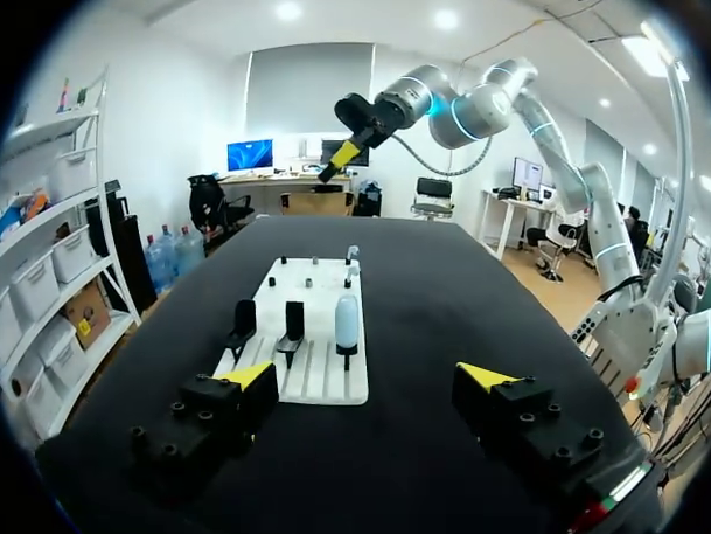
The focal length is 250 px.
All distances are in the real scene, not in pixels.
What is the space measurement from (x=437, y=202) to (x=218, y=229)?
2.073 metres

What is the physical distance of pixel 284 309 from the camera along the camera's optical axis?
12.70 inches

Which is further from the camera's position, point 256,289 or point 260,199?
point 260,199

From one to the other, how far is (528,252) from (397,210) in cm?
182.9

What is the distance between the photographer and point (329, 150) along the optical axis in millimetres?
2322

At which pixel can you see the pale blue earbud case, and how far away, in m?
(347, 321), 0.226 m

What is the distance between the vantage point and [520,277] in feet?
6.542

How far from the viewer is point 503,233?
218.3 cm

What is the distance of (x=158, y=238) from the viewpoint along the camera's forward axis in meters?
1.604

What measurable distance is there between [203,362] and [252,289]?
163 millimetres

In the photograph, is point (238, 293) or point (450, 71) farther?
point (450, 71)

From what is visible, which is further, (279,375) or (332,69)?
(332,69)

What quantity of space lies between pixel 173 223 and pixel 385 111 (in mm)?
2440

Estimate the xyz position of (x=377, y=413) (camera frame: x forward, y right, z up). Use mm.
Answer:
(193, 19, -131)

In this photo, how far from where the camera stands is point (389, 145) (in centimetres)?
243.5

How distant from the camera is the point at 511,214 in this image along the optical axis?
208.1 cm

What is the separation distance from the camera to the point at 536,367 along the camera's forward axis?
22.5cm

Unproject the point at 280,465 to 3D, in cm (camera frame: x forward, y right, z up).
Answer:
(14.0, -6.1, -15.4)
